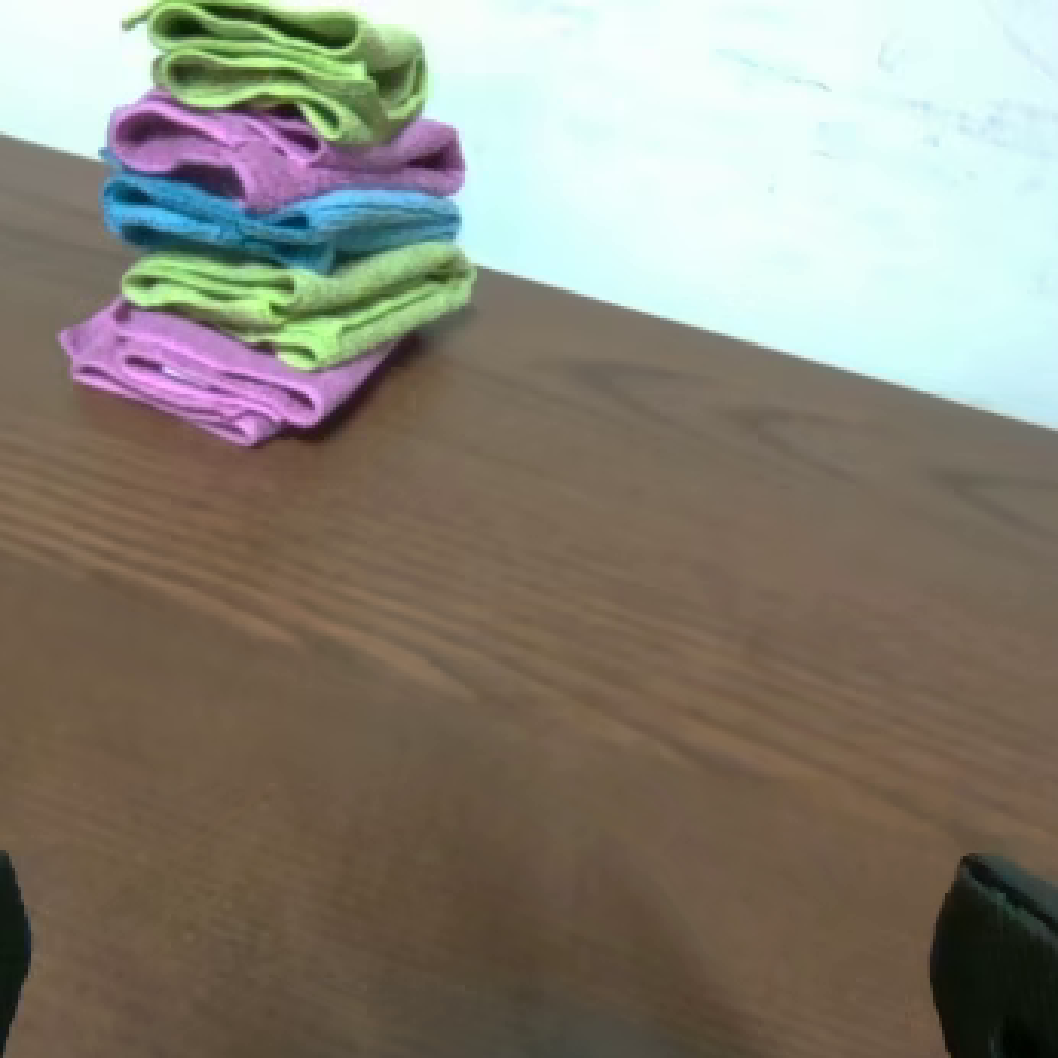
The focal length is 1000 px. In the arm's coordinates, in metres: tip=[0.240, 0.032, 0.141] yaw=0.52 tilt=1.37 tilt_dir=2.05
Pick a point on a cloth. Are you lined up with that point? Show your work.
Cloth: at (252, 56)
Where the gripper would land, going straight down: below the picture
Error right in the picture: about -0.087 m
Error up in the picture: about 0.378 m
Picture right, in the arm's axes = (cos(yaw), sin(yaw)) = (cos(0.52), sin(0.52)) = (0.868, 0.497)
Picture up, in the arm's axes = (-sin(yaw), cos(yaw)) = (-0.497, 0.868)
Move = error right * picture right + error up * picture up = -0.087 * (0.868, 0.497) + 0.378 * (-0.497, 0.868) = (-0.263, 0.285) m
Goal = tip + move = (0.240, 0.032) + (-0.263, 0.285) = (-0.023, 0.317) m
Length of the move = sqrt((-0.263)^2 + 0.285^2) = 0.388 m
Lined up (within 0.02 m)? 0.388 >= 0.02, so no
